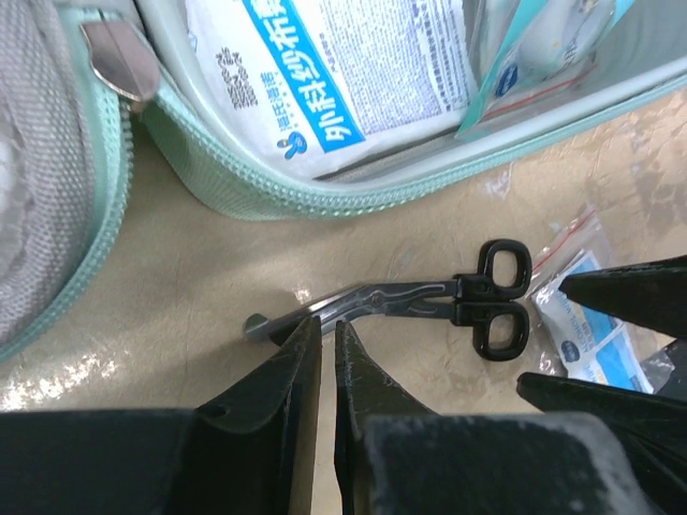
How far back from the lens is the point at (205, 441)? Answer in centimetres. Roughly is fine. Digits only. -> 4
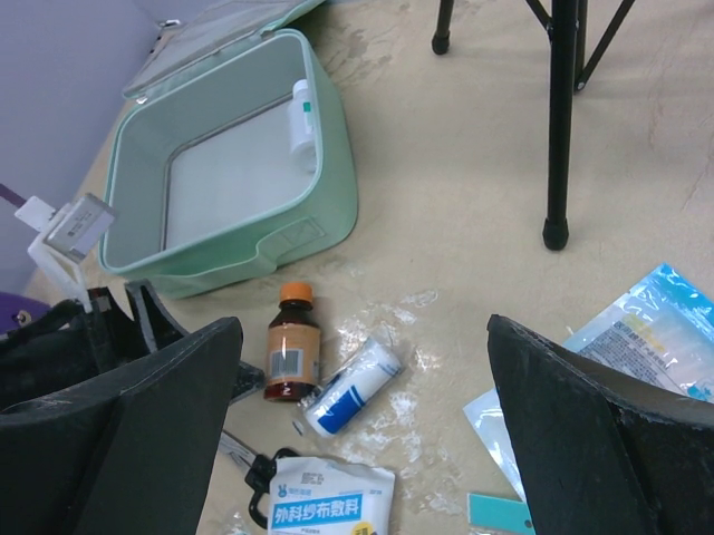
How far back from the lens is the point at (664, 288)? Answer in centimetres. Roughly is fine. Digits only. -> 30
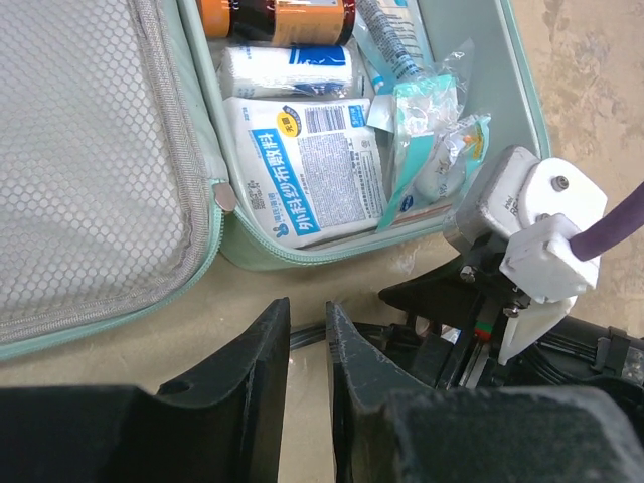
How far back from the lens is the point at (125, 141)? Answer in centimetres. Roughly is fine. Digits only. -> 16
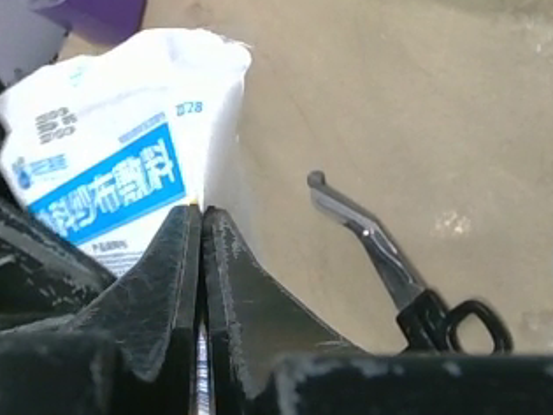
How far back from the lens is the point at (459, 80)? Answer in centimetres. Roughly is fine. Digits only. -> 35
